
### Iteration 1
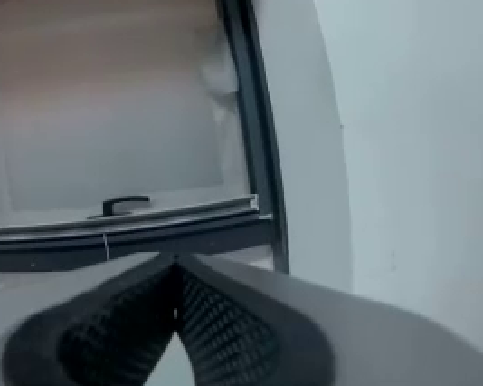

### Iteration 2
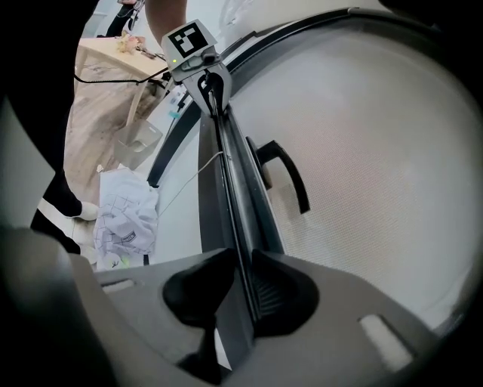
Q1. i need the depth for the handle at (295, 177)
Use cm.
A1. Roughly 14.7 centimetres.

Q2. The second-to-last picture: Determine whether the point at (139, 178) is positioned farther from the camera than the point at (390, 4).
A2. Yes.

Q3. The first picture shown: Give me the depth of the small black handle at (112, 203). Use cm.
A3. Roughly 68.0 centimetres.

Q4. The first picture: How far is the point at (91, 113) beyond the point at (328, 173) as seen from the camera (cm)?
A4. Roughly 13.1 centimetres.

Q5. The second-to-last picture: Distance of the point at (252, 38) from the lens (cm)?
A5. Roughly 65.0 centimetres.

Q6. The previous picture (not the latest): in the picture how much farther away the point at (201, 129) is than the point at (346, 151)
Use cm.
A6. Roughly 29.0 centimetres.

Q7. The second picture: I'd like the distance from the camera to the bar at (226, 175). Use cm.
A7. Roughly 14.7 centimetres.

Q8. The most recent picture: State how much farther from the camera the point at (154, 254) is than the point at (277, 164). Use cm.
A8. Roughly 39.8 centimetres.

